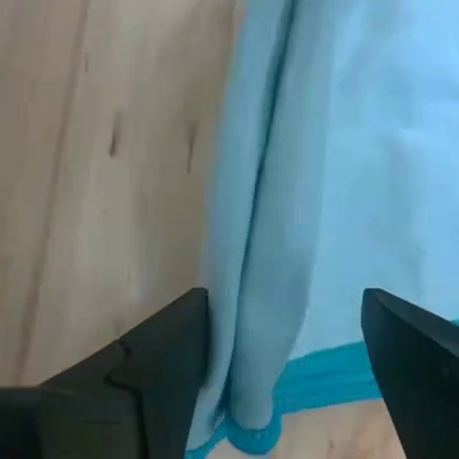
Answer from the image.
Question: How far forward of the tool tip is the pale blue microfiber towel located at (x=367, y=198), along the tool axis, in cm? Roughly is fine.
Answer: Around 7 centimetres.

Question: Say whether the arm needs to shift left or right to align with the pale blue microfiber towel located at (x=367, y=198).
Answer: Right.

